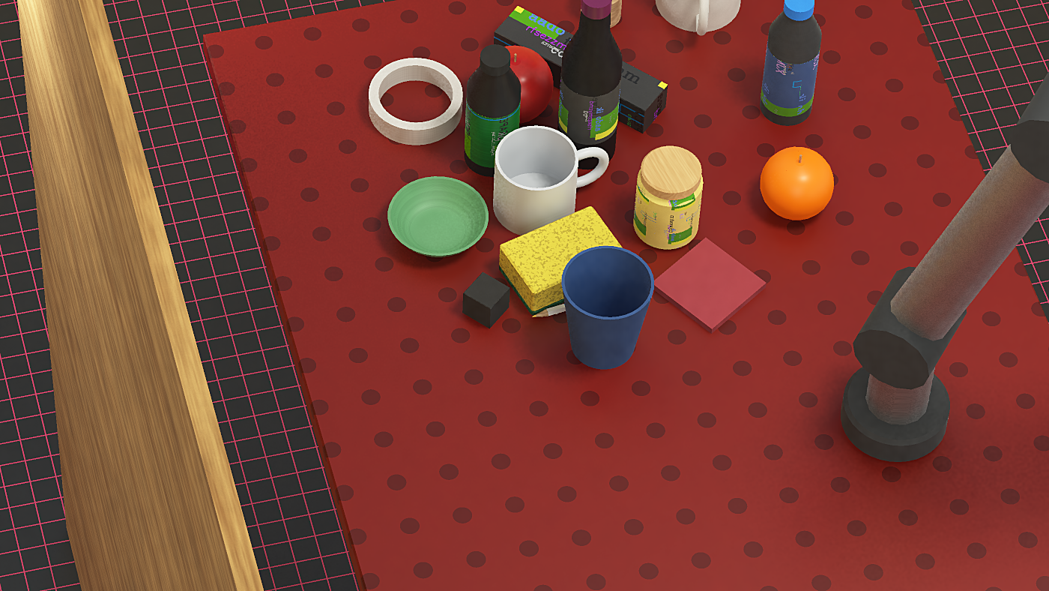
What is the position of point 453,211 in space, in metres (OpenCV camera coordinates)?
(-0.071, -0.085, 4.198)

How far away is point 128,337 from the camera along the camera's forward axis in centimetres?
373.7

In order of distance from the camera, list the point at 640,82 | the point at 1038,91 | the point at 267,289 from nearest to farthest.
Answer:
the point at 1038,91 < the point at 640,82 < the point at 267,289

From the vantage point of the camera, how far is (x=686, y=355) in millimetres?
4106

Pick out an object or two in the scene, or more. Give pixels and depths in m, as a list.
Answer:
- cup (605,304): 4.111 m
- bowl (437,216): 4.194 m

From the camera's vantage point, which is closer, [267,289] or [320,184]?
[320,184]

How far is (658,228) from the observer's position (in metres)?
4.152

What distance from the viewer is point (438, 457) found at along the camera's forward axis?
13.192 feet

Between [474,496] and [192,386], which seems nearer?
[192,386]

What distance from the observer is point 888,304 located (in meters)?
3.922

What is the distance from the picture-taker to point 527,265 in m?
4.117

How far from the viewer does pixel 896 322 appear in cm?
390.2

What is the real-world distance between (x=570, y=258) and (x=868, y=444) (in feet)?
1.153

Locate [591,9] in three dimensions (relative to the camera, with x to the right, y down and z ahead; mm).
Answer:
(65, -278, 4071)

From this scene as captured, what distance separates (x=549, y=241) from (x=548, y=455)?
0.234 metres

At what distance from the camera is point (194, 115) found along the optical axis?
17.659 feet

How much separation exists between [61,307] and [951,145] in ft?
3.131

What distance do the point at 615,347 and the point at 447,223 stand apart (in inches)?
9.66
